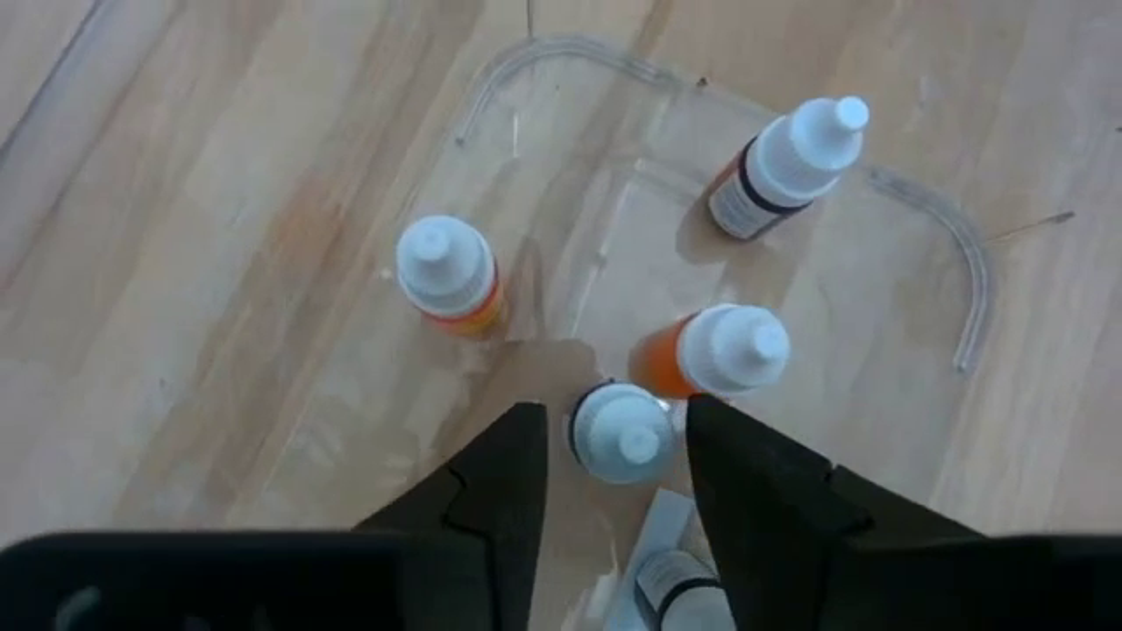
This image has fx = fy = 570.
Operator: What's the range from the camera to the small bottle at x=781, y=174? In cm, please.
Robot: 10.9
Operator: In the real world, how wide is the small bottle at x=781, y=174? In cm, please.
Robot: 1.7
